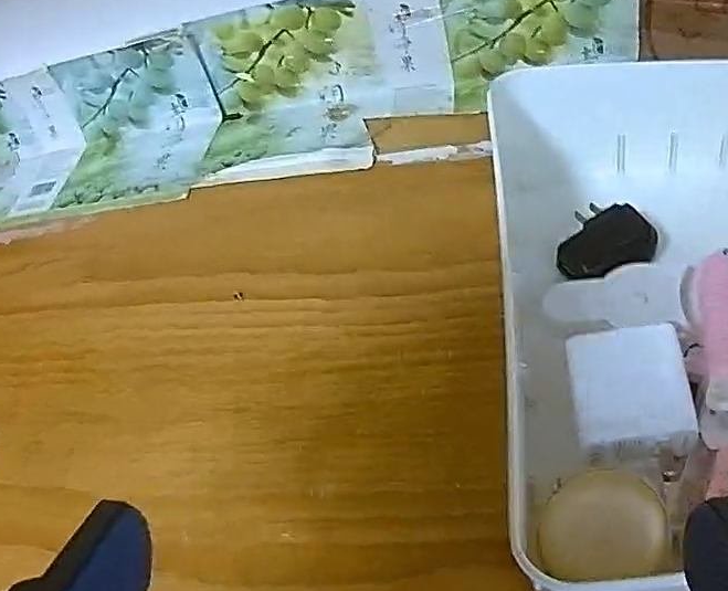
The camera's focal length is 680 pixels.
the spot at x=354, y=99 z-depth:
0.58 metres
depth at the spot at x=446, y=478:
0.34 metres
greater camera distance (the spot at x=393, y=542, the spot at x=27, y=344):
the spot at x=27, y=344
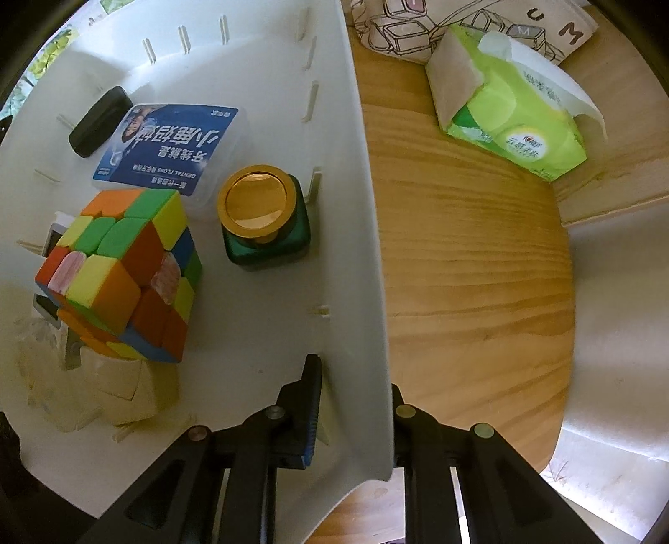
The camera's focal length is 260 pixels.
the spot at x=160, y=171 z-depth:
0.09 metres
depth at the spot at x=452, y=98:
0.13 metres
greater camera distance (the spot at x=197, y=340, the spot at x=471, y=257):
the spot at x=471, y=257
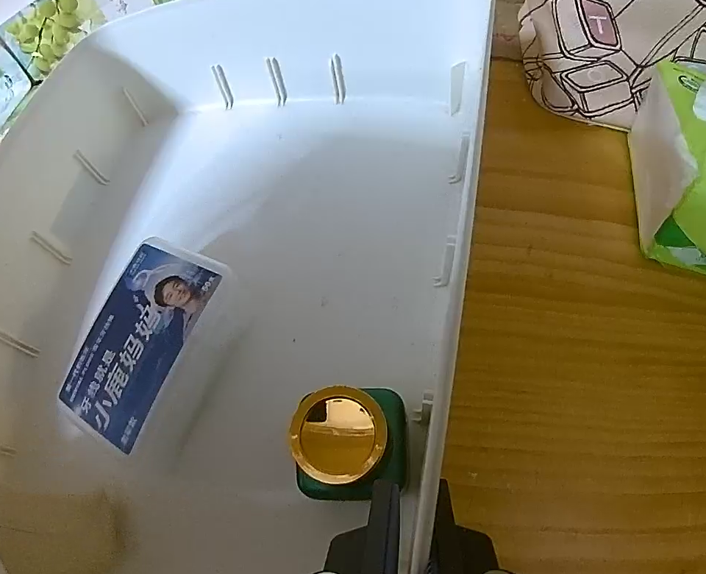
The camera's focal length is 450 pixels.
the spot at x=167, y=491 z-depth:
0.18 metres
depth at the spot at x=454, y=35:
0.20 metres
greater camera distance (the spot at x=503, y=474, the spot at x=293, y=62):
the spot at x=293, y=62
